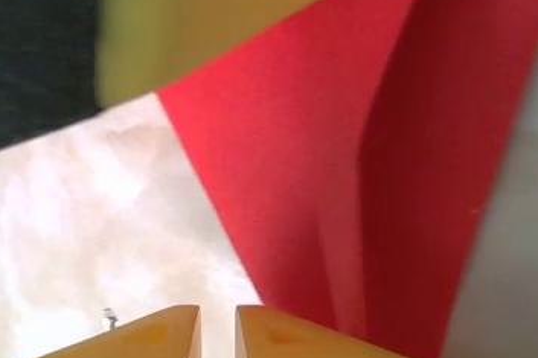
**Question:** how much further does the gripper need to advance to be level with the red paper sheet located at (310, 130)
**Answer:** 12 mm

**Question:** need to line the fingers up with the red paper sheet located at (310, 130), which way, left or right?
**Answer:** right

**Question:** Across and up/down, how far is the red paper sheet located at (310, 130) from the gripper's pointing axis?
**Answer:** 14 mm to the right and 30 mm up

